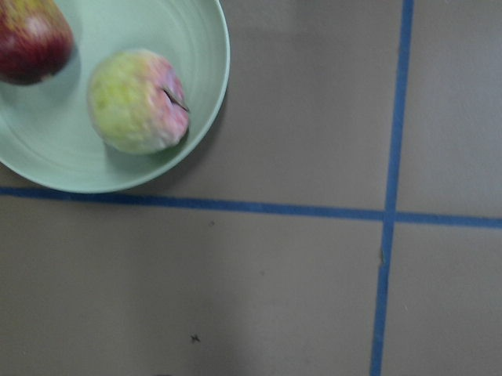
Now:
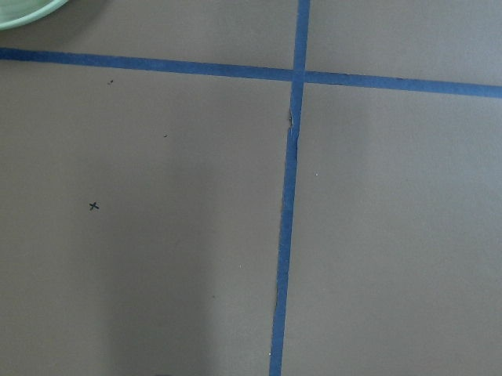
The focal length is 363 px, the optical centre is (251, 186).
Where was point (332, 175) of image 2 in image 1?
[420, 308]
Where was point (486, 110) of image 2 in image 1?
out of view
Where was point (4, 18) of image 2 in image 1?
[114, 171]
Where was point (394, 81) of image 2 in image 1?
[480, 219]
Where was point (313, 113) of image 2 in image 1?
[403, 251]
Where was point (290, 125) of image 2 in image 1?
[381, 262]
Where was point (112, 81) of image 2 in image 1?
[213, 222]
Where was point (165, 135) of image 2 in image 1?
[262, 273]
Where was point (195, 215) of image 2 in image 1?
[291, 347]
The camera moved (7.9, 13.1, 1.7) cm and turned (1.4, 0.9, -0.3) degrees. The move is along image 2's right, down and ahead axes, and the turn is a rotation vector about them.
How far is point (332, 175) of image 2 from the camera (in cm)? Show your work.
In image 1: (420, 308)
Lens distortion: small
With the camera's turn undone = (420, 308) rotated by (-1.4, -0.9, 0.3) degrees = (414, 318)
Shift in y = 318 − 175 = 143 px
Pixels from centre = 318 − 186 = 132 px
Depth = (focal length × move down − pixels from centre × move ahead) ÷ shift = (363 × 13.1 − 132 × 1.7) ÷ 143 = (4755.3 − 224.4) ÷ 143 = 4530.9 ÷ 143 = 31.7 cm
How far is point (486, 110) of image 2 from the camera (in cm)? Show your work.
In image 1: out of view, so can't triangulate
Estimated depth ≈ 31.6 cm
